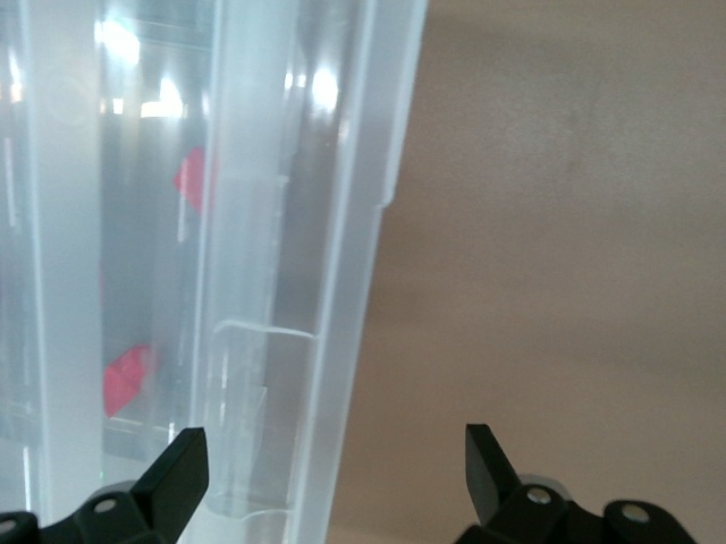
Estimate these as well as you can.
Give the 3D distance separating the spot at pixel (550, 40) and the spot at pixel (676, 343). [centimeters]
roughly 23.7 centimeters
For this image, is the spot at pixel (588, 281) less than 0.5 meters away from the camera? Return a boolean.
True
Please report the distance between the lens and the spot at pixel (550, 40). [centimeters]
The spot at pixel (550, 40) sits about 27.8 centimeters away.
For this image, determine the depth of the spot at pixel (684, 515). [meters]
The spot at pixel (684, 515) sits about 0.365 meters away.
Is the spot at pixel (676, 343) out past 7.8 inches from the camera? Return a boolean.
True
